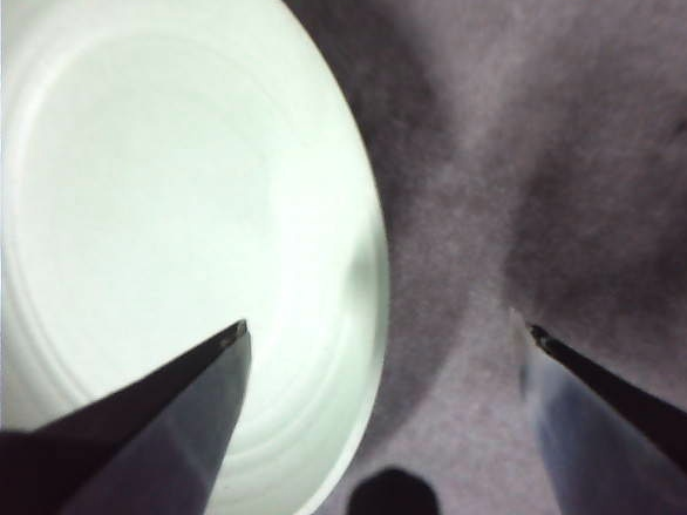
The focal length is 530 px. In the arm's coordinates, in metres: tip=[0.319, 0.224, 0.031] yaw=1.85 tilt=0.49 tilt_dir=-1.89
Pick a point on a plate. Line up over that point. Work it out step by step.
Plate: at (189, 185)
Where the gripper would land: (384, 333)
Offset right in the image: about -0.075 m
Offset up in the image: about 0.036 m
Image right, in the arm's axes = (cos(yaw), sin(yaw)) = (cos(1.85), sin(1.85)) = (-0.276, 0.961)
Image up, in the arm's axes = (-sin(yaw), cos(yaw)) = (-0.961, -0.276)
Move = offset right * image right + offset up * image up = -0.075 * (-0.276, 0.961) + 0.036 * (-0.961, -0.276) = (-0.014, -0.082) m
Target = tip + move = (0.319, 0.224) + (-0.014, -0.082) = (0.305, 0.142) m
Length of the move = sqrt((-0.014)^2 + (-0.082)^2) = 0.083 m
Lined up before moving (within 0.02 m)? 0.083 >= 0.02, so no
